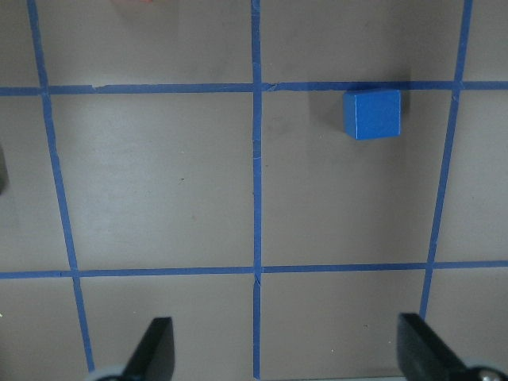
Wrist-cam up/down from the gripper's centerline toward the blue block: Up.
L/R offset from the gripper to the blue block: Right: 0.110 metres.
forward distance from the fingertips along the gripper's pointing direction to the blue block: 0.246 metres.
